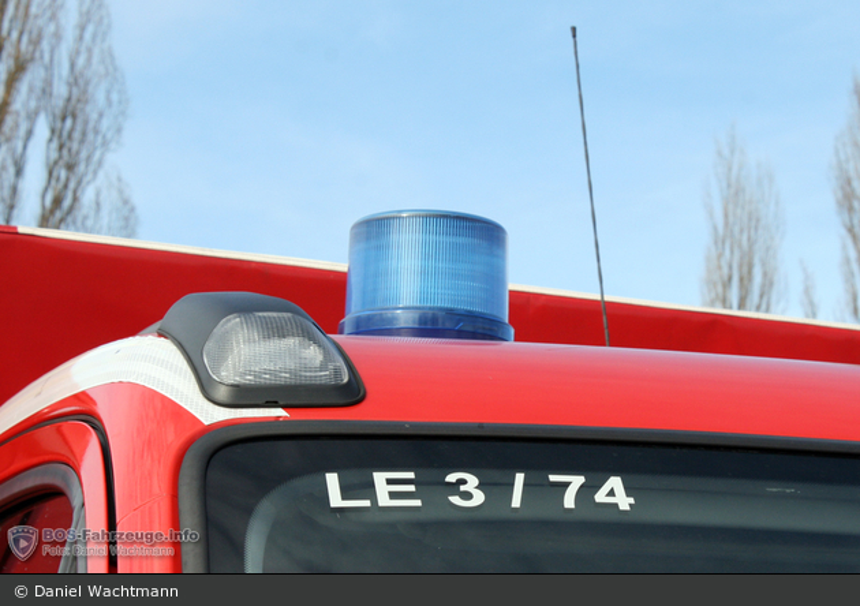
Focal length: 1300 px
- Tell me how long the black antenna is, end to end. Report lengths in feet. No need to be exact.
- approximately 1 ft
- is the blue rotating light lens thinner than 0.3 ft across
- no
